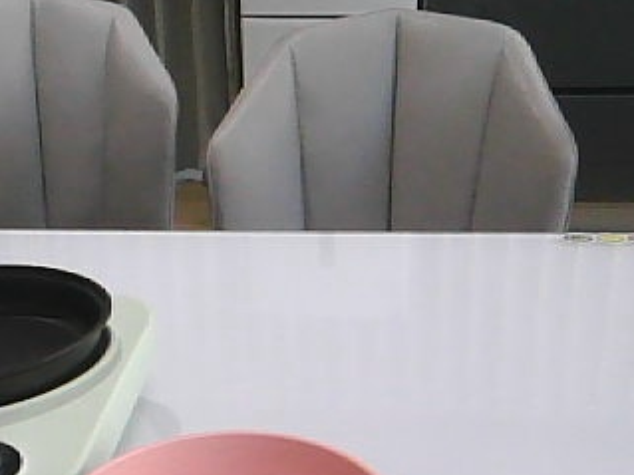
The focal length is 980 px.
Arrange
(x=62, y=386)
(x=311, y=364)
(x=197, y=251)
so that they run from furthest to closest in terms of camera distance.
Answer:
(x=197, y=251) > (x=311, y=364) > (x=62, y=386)

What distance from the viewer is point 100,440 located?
433 millimetres

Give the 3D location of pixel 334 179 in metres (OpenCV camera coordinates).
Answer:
(0.024, -0.079, 1.357)

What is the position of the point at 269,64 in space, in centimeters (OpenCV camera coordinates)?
(-6.5, -23.3, 134.3)

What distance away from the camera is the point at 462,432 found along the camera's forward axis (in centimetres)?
54.7

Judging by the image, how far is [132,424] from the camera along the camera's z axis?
55.0cm

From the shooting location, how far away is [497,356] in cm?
64.8

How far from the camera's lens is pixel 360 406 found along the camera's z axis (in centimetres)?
57.8

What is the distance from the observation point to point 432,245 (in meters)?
0.88

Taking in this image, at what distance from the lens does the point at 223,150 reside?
1.28 m

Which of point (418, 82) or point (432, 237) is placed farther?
point (418, 82)

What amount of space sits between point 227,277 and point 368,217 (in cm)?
59.4

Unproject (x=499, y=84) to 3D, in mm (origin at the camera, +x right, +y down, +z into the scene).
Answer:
(234, -195, 1290)

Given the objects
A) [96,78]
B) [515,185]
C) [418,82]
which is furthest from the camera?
[96,78]

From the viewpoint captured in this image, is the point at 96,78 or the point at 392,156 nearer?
the point at 392,156

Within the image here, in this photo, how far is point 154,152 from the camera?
1720mm

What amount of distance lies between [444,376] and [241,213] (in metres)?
0.71

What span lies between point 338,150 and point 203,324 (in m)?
0.69

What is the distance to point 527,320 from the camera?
2.310 feet

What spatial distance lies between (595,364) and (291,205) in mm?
746

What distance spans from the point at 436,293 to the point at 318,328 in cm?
11.7

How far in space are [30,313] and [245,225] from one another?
737 mm

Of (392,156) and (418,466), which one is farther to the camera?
(392,156)
